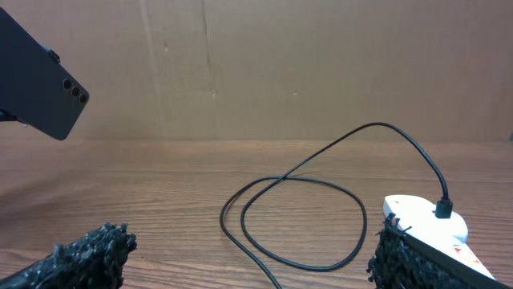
Determine the left-right offset of the white adapter from the fingertips. Roughly is fine.
Answer:
20 centimeters to the right.
how much further forward from the fingertips to the white adapter
Roughly is fine.
Answer:
Close to 14 centimeters.
